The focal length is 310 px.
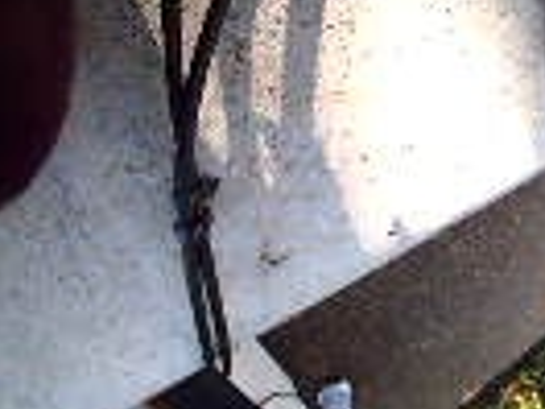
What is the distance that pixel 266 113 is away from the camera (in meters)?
0.123

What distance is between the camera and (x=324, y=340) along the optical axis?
819mm

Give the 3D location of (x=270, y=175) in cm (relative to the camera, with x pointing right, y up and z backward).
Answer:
(-0.1, 1.2, -13.2)

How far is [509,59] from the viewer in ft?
0.410

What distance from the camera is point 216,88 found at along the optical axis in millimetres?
117

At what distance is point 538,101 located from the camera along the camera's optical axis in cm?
13.7

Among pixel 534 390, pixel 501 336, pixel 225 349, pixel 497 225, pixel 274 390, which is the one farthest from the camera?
pixel 534 390

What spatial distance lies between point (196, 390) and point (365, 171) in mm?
386

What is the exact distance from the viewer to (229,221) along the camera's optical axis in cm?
13.7

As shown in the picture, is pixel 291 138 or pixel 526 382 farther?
pixel 526 382

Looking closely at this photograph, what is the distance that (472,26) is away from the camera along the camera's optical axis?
0.383 ft

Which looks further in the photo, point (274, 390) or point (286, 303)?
point (274, 390)

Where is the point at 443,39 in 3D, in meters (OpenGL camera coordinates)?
(0.070, 0.079, -0.118)

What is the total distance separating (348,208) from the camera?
0.144 meters

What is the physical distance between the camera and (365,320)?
0.822 meters

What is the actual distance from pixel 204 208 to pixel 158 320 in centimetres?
6.2

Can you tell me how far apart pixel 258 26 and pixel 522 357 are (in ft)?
6.358

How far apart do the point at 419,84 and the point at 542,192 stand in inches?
41.80

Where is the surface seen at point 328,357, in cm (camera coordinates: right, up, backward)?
(13.6, -44.1, -84.3)

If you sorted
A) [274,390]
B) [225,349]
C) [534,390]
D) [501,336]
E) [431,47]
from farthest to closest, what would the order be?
1. [534,390]
2. [501,336]
3. [274,390]
4. [225,349]
5. [431,47]

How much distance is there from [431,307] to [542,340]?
3.801 ft

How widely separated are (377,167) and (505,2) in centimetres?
11.3

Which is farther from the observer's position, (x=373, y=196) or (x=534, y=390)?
(x=534, y=390)
